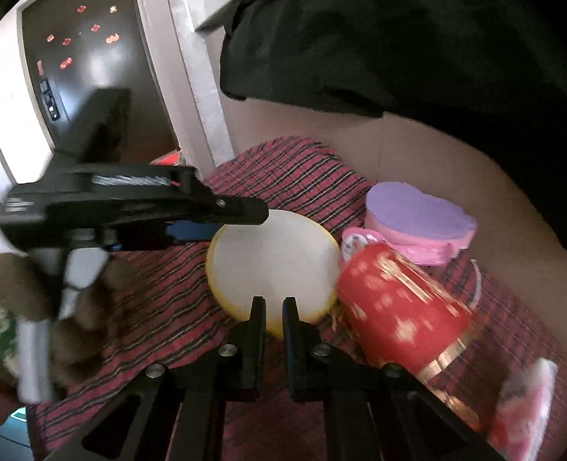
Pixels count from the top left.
Q: Tell which is farther away: the spot at pixel (112, 320) or the spot at pixel (452, 137). Use a full sentence.
A: Between the spot at pixel (112, 320) and the spot at pixel (452, 137), the more distant from the lens is the spot at pixel (112, 320).
Q: Does the spot at pixel (272, 65) or the spot at pixel (257, 377) sit farther from the camera? Use a full sentence.
A: Given the spot at pixel (272, 65) and the spot at pixel (257, 377), the farther one from the lens is the spot at pixel (272, 65).
Q: Which has the lower depth value, the spot at pixel (209, 226) or the spot at pixel (170, 176)? Use a full sentence.
A: Of the spot at pixel (209, 226) and the spot at pixel (170, 176), nearest the camera position is the spot at pixel (170, 176).
